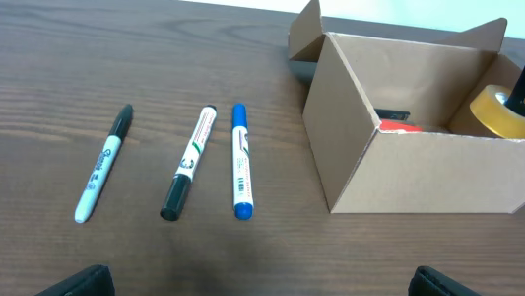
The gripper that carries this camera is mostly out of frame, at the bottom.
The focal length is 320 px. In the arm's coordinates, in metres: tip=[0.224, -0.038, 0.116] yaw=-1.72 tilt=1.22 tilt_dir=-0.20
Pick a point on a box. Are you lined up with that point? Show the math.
Box: pixel (447, 169)
Going straight down, the gripper lands: below the picture
Error right in the picture: about 0.156 m
Error up in the picture: about 0.128 m
Picture right, in the arm's axes = (cos(yaw), sin(yaw)) = (cos(-1.72), sin(-1.72)) = (-0.149, -0.989)
Picture up, in the arm's axes = (-sin(yaw), cos(yaw)) = (0.989, -0.149)
Move = error right * picture right + error up * picture up = 0.156 * (-0.149, -0.989) + 0.128 * (0.989, -0.149) = (0.103, -0.173) m
Goal = tip + move = (0.224, -0.038) + (0.103, -0.173) = (0.327, -0.211) m
Length of the move = sqrt(0.103^2 + (-0.173)^2) = 0.201 m
Lined up (within 0.02 m)? 0.201 >= 0.02, so no
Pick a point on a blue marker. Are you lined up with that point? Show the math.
Blue marker: pixel (243, 202)
Going straight down, the gripper lands: below the picture
Error right in the picture: about 0.006 m
Error up in the picture: about 0.116 m
Picture right, in the arm's axes = (cos(yaw), sin(yaw)) = (cos(-1.72), sin(-1.72)) = (-0.149, -0.989)
Picture up, in the arm's axes = (-sin(yaw), cos(yaw)) = (0.989, -0.149)
Move = error right * picture right + error up * picture up = 0.006 * (-0.149, -0.989) + 0.116 * (0.989, -0.149) = (0.114, -0.023) m
Goal = tip + move = (0.224, -0.038) + (0.114, -0.023) = (0.338, -0.061) m
Length of the move = sqrt(0.114^2 + (-0.023)^2) = 0.116 m
Lined up (within 0.02 m)? 0.116 >= 0.02, so no
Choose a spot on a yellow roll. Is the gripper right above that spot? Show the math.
Yellow roll: pixel (510, 125)
Going straight down, the gripper lands: below the picture
Error right in the picture: about 0.229 m
Error up in the picture: about 0.178 m
Picture right, in the arm's axes = (cos(yaw), sin(yaw)) = (cos(-1.72), sin(-1.72)) = (-0.149, -0.989)
Picture up, in the arm's axes = (-sin(yaw), cos(yaw)) = (0.989, -0.149)
Move = error right * picture right + error up * picture up = 0.229 * (-0.149, -0.989) + 0.178 * (0.989, -0.149) = (0.142, -0.253) m
Goal = tip + move = (0.224, -0.038) + (0.142, -0.253) = (0.366, -0.291) m
Length of the move = sqrt(0.142^2 + (-0.253)^2) = 0.290 m
Lined up (within 0.02 m)? 0.290 >= 0.02, so no
